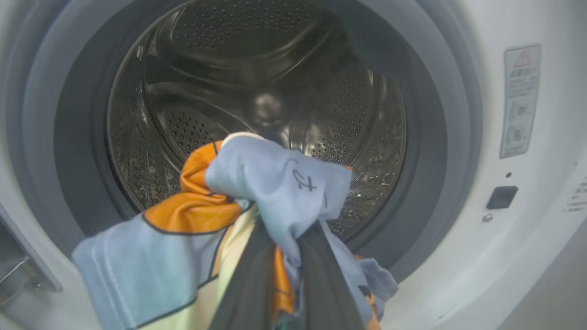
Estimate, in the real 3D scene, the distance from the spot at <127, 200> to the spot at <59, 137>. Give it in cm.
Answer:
about 11.0 centimeters
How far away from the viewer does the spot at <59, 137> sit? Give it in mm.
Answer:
about 145 millimeters
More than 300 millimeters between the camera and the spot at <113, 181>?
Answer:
no
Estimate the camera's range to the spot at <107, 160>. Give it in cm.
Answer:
about 21.2 centimeters
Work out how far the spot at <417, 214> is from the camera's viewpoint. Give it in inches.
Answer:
about 7.2 inches
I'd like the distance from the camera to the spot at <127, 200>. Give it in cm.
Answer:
about 23.6 centimeters
